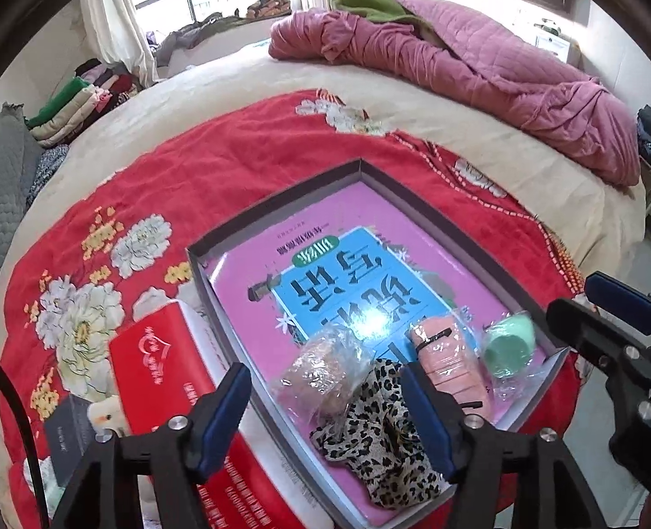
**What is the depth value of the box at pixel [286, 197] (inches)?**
Somewhere near 11.7 inches.

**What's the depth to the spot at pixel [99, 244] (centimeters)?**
Depth: 34.0 centimeters.

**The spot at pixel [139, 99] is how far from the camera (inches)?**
Around 39.0 inches.

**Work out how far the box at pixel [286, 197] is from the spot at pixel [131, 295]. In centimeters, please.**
Straight line: 22.1 centimeters.

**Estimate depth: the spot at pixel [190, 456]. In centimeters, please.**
5.8 centimeters from the camera.

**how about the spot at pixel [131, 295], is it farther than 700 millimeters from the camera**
Nope

